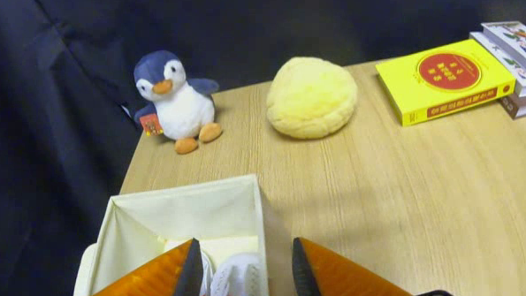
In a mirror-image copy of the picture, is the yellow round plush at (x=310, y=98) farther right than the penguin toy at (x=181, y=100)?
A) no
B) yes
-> A
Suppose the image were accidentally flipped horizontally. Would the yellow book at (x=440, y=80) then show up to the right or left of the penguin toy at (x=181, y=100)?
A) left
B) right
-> A
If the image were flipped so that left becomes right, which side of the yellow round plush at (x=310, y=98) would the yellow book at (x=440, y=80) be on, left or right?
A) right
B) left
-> B
